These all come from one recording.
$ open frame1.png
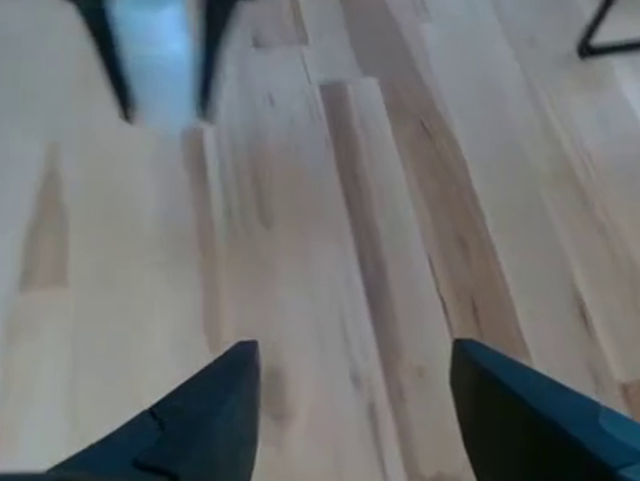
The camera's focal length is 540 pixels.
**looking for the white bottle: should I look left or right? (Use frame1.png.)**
Left

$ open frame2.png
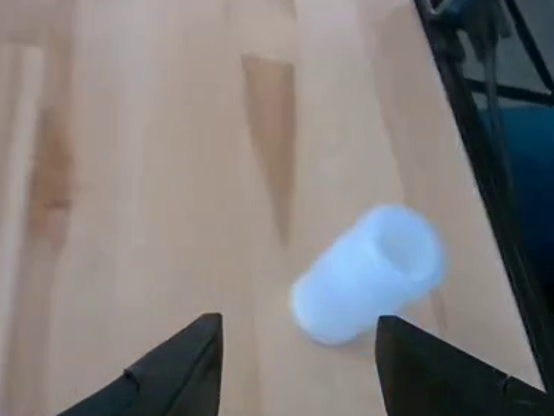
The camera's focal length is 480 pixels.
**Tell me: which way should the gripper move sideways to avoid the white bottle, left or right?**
Left

